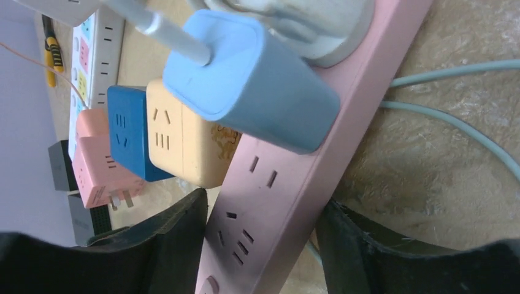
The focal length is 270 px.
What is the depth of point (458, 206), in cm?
10.8
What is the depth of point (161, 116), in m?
0.15
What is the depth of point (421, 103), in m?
0.11
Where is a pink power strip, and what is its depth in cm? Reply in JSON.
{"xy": [280, 183], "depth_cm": 10.5}
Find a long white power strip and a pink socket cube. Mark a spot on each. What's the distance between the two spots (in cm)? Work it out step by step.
Long white power strip: pixel (98, 33), depth ~ 28.8 cm
Pink socket cube: pixel (105, 180), depth ~ 26.7 cm
Offset in the image plane ~ 15.9 cm
Depth offset = 28.8 - 26.7 = 2.1 cm
Straight-line distance = sqrt(offset in the image plane**2 + depth offset**2) = sqrt(15.9**2 + 2.1**2) = 16.0 cm
